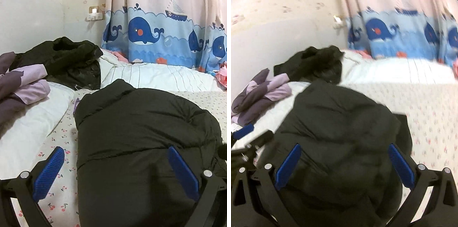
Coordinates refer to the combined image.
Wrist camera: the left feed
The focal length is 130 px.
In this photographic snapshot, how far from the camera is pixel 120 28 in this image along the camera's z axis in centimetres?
84.7

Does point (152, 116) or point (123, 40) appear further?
point (123, 40)

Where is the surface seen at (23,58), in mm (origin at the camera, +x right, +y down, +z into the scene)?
(-468, -285, 504)

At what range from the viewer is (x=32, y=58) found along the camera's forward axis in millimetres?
503

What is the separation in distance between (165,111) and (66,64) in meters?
0.519

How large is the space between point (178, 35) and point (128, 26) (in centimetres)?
42.4

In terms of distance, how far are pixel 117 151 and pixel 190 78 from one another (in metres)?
0.808

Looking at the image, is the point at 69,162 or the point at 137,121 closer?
the point at 137,121

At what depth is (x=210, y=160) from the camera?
0.130m

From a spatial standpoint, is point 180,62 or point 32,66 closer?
point 32,66

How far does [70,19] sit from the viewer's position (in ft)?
3.000

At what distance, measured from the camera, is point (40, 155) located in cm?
25.2

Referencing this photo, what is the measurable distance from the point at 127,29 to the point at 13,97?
2.990 feet

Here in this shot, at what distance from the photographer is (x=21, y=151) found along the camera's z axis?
22.6cm

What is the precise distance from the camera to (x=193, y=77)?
72.7 centimetres

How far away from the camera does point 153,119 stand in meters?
0.179

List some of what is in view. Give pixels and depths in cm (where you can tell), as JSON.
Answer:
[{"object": "black puffer jacket", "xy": [142, 130], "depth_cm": 17.0}, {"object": "crumpled black garment", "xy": [70, 60], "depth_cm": 53.6}, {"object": "white duvet", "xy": [157, 74], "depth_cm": 76.1}, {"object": "whale curtain", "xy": [167, 33], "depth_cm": 81.0}, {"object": "cherry-print bed sheet", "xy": [57, 180]}]

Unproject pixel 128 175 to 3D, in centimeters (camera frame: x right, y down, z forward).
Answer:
(1.6, 6.7, 12.7)
